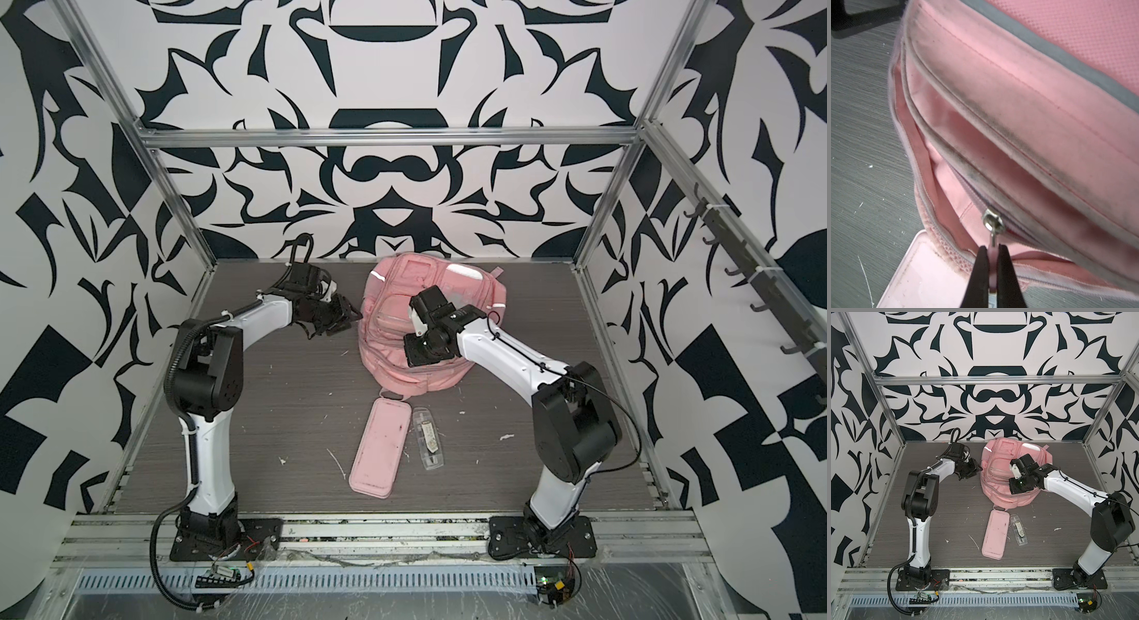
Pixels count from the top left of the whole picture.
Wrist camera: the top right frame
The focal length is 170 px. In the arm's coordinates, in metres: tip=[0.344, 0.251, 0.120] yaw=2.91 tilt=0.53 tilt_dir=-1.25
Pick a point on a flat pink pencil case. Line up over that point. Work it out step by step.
Flat pink pencil case: at (922, 280)
Spot straight below the gripper: (1019, 201)
Error right in the image ≈ -0.106 m
Error up in the image ≈ -0.085 m
Image right, in the arm's axes = (cos(yaw), sin(yaw)) = (cos(2.91), sin(2.91)) = (-0.973, 0.230)
Image up, in the arm's axes = (-sin(yaw), cos(yaw)) = (-0.230, -0.973)
Move = error right × image right + error up × image up = -0.106 × (-0.973, 0.230) + (-0.085) × (-0.230, -0.973) = (0.123, 0.058) m
Goal = tip + move = (0.344, 0.251) + (0.123, 0.058) = (0.467, 0.309) m
Distance to move = √(0.123² + 0.058²) = 0.136 m
Lined up before the move (within 0.02 m)? 0.136 ≥ 0.02, so no
